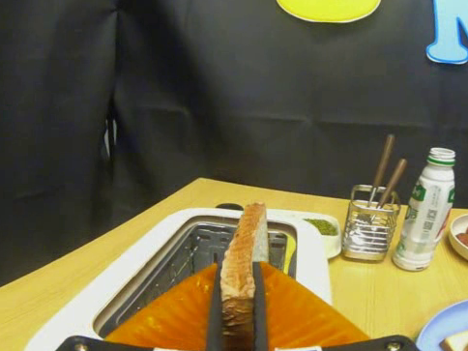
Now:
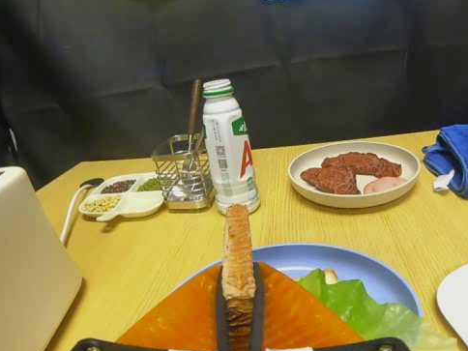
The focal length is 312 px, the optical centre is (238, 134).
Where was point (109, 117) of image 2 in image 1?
[249, 140]
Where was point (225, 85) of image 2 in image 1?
[449, 154]
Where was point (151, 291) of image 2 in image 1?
hidden
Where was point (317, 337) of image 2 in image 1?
on the gripper
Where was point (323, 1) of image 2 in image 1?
out of view
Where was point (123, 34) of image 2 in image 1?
[286, 57]
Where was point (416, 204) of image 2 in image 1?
out of view
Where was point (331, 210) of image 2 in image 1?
out of view
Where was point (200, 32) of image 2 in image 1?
[368, 76]
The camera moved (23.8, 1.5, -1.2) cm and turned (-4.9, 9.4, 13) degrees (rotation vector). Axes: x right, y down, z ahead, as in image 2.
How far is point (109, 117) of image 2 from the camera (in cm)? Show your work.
Same point in image 1: (249, 140)
Lens distortion: too large to triangulate
Depth ≈ 78.0 cm
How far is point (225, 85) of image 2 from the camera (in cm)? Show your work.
Same point in image 1: (449, 154)
Lens distortion: too large to triangulate
Depth ≈ 40.2 cm
